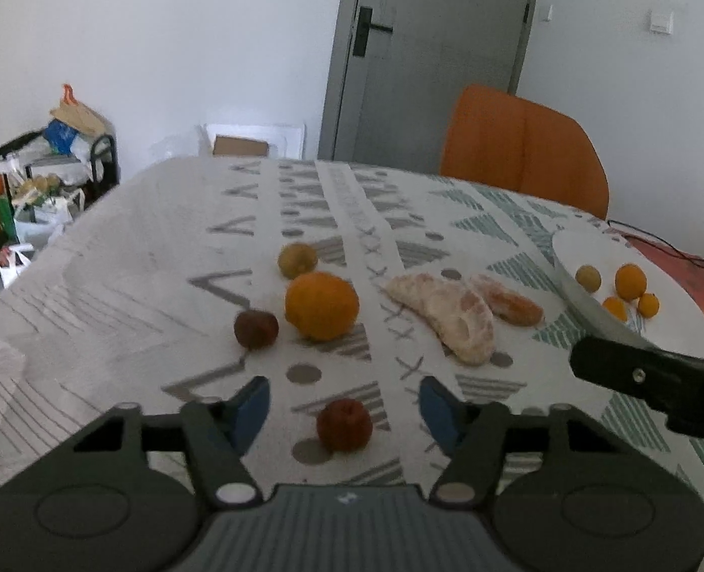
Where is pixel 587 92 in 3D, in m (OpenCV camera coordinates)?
(0.890, -0.736, 1.066)

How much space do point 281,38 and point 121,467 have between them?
1.705 metres

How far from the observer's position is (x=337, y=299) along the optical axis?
0.680 ft

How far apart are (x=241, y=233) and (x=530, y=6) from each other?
73.94 inches

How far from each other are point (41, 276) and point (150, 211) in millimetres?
131

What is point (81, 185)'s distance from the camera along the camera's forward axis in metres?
1.337

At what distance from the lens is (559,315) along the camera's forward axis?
277mm

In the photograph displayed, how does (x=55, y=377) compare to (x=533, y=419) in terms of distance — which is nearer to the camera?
(x=533, y=419)

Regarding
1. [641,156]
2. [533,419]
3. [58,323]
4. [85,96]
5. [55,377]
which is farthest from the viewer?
[85,96]

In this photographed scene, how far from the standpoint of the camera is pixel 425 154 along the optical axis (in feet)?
5.587

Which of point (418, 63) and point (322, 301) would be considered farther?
point (418, 63)

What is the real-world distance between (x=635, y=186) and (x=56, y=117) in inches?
91.85

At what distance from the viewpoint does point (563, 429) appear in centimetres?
7.8

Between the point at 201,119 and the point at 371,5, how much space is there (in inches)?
35.92

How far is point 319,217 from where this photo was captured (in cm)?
34.2

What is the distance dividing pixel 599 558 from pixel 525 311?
240mm

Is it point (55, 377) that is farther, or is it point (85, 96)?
point (85, 96)

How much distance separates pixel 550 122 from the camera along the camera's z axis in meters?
0.767

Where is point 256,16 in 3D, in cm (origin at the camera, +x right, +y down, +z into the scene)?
(-40.2, -115.4, 126.0)

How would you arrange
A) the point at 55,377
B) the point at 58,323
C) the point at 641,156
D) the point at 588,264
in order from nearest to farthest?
the point at 55,377
the point at 58,323
the point at 588,264
the point at 641,156

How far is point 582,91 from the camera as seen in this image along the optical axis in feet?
3.588

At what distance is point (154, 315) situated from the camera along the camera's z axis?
0.677ft

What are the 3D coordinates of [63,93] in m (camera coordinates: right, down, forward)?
(-1.385, -0.944, 1.218)
